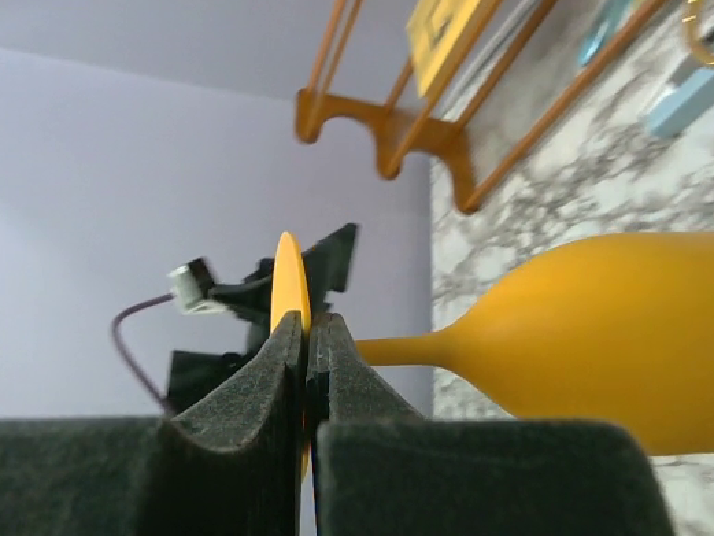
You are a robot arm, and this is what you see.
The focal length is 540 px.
Can you measure the spot at [683, 43] to the bowl seen at [636, 333]?
Looks like 19.9 inches.
Tell me if the bowl seen at [636, 333] is beyond 4.6 inches from the camera. True or false?
True.
Where along the depth axis is the spot at [417, 302], counting from the camera?
Looks like 40.6 inches.
Which is closest to the camera between the spot at [507, 58] and the spot at [208, 405]?
The spot at [208, 405] is the nearer one.
Identify whichever of the spot at [182, 477] and the spot at [683, 43] lies farther from the camera.
The spot at [683, 43], I'd say.
Could you estimate how far the spot at [531, 184] is from the camera?
Depth: 29.4 inches.
